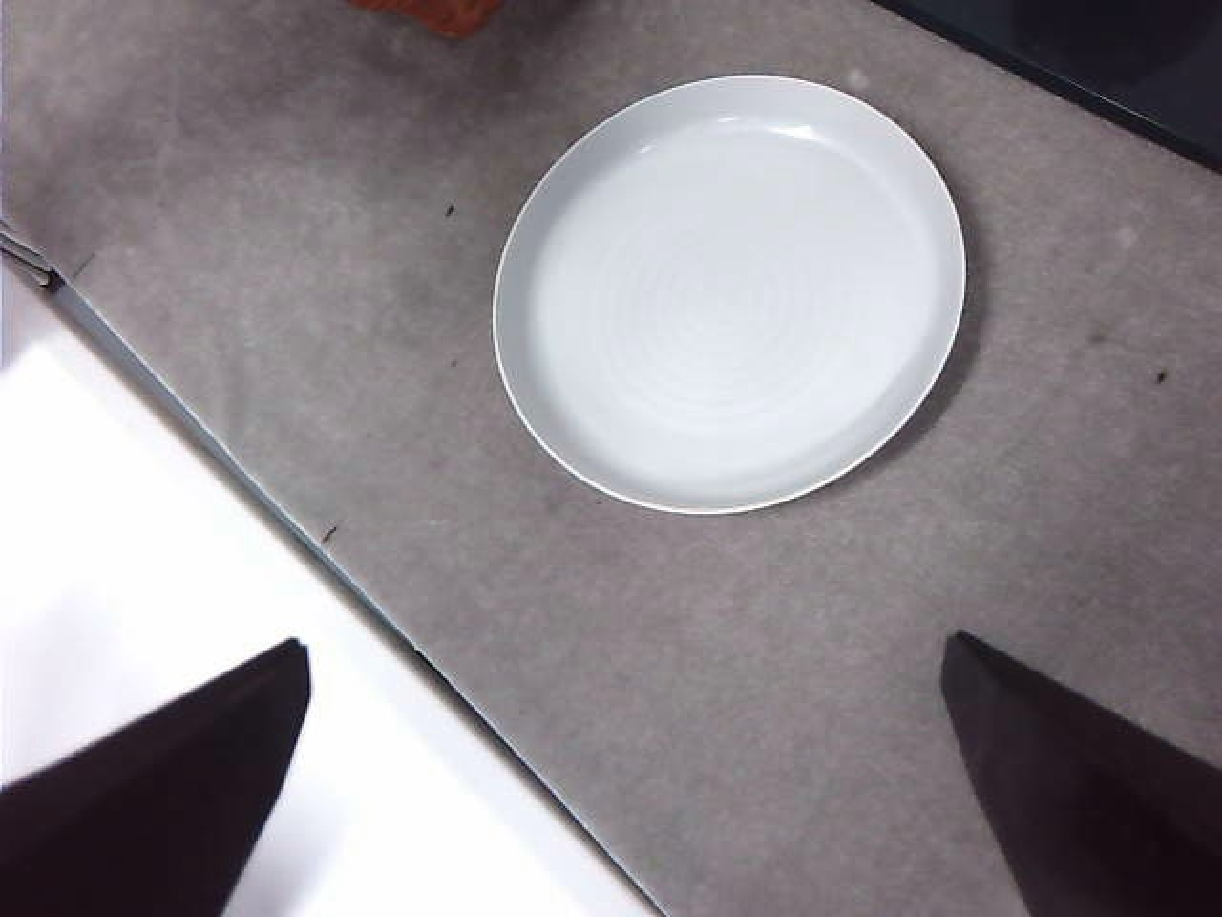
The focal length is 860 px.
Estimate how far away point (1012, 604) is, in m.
0.297
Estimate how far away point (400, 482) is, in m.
0.374
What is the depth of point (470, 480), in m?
0.365
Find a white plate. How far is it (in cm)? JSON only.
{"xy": [728, 300], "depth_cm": 35.1}
